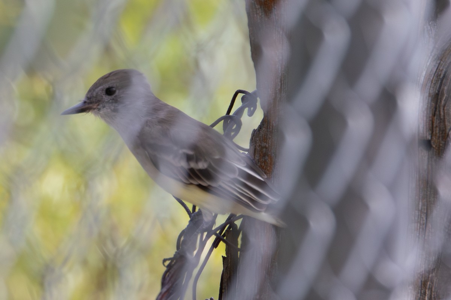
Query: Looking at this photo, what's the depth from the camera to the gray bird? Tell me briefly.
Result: Close to 49.2 cm.
